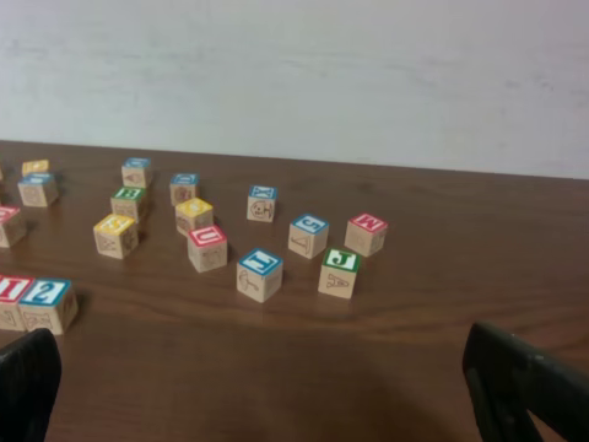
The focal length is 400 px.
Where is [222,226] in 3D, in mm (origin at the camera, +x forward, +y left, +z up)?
(443, 81, -6)

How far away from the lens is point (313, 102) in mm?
581

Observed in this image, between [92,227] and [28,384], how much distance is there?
0.388 meters

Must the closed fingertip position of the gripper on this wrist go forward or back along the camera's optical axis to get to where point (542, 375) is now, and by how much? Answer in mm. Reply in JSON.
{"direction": "back", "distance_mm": 21}

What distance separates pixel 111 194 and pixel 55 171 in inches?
4.56

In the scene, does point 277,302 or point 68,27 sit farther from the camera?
point 68,27

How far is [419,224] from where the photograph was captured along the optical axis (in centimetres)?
48.5

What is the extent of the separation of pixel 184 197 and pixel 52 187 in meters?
0.162

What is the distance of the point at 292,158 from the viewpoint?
62.4 cm

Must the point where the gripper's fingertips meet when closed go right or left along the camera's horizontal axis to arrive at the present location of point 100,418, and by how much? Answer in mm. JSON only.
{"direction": "left", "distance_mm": 115}

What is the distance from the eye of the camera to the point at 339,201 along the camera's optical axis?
517 mm

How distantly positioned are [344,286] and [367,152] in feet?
1.038

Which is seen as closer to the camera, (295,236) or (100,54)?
(295,236)

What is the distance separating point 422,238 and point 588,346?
0.170 metres

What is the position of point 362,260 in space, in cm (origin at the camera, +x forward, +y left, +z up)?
(41.2, -6.8, -4.0)

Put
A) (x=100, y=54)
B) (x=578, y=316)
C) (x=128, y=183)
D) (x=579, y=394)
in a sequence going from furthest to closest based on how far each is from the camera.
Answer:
(x=100, y=54) > (x=128, y=183) > (x=578, y=316) > (x=579, y=394)

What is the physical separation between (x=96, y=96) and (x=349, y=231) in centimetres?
43.3

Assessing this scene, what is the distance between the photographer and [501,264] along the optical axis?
42.8 centimetres

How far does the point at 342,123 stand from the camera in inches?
23.48

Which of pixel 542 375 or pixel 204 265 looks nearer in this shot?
pixel 542 375

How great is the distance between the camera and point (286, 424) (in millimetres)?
255

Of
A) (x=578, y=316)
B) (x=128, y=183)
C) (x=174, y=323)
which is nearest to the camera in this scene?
(x=174, y=323)

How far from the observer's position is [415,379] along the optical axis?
0.295 metres

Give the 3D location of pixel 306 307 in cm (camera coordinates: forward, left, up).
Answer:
(34.8, -0.9, -7.5)

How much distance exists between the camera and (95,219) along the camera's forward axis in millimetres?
436

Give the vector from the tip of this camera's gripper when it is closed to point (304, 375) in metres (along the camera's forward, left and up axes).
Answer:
(0.194, -0.017, -0.076)

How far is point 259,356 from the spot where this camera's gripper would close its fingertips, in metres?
0.215
